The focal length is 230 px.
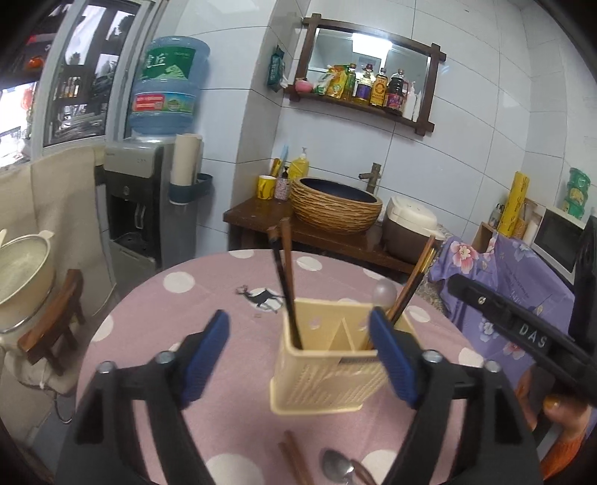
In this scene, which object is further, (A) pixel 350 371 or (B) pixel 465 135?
(B) pixel 465 135

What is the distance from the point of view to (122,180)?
60.3cm

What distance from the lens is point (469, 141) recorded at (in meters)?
0.878

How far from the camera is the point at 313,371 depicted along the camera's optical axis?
0.624 ft

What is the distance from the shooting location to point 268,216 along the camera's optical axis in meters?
0.891

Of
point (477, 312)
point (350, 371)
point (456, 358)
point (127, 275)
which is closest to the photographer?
point (350, 371)

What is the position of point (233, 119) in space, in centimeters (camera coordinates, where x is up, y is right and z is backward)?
(49.5, -24.9, -73.5)

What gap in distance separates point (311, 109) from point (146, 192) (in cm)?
87.6

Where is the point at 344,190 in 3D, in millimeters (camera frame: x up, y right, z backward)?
(292, 219, -1056)

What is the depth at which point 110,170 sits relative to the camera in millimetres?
592

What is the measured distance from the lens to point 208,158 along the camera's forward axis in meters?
0.818

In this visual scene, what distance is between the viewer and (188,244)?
0.931 meters

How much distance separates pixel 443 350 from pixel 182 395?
517mm

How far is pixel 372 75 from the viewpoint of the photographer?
2.693 ft

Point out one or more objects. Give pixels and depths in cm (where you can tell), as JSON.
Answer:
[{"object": "pot", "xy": [22, 269]}, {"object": "woven basin", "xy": [336, 205], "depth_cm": 76.8}, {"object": "round table", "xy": [179, 317], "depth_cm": 35.2}, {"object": "water dispenser", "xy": [149, 202]}, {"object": "cream utensil holder", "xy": [328, 369], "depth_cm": 19.1}, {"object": "pale spoon", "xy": [384, 293], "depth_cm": 24.9}]

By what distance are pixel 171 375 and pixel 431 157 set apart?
1293 mm

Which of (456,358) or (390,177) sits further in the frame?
(390,177)

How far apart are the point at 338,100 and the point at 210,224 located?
2.700 ft
